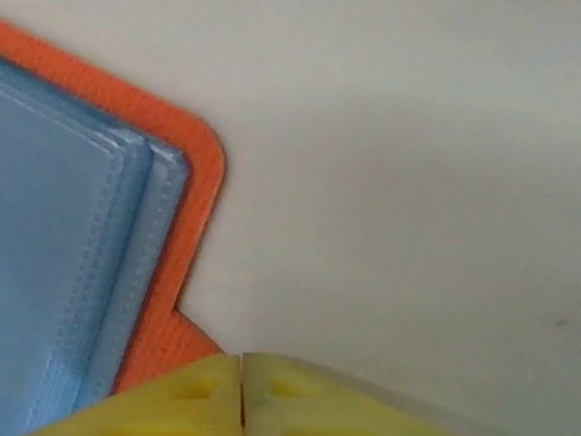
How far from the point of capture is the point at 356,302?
0.092m

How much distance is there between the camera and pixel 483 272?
0.280ft

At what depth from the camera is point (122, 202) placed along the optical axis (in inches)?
3.63

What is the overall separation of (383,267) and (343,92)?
0.077 feet

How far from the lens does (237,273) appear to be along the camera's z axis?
0.096m

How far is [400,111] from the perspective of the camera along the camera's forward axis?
82mm

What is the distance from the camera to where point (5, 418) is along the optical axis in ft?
0.362

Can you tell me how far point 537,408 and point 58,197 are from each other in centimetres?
7.0

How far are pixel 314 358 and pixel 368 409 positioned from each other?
0.064 ft

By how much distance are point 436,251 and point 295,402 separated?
2.6 cm

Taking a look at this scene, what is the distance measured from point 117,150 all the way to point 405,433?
5.0 cm

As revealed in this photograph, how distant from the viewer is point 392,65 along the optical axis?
0.263ft

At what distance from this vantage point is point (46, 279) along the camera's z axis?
99mm

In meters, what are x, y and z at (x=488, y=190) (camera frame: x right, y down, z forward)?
(0.023, -0.003, 0.082)

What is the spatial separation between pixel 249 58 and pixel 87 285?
0.042 m

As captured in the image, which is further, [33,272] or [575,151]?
[33,272]

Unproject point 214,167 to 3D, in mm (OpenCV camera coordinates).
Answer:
(-11, -7, 91)

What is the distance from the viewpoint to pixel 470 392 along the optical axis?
0.091m

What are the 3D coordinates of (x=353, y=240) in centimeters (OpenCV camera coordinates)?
(0.8, 0.3, 8.9)
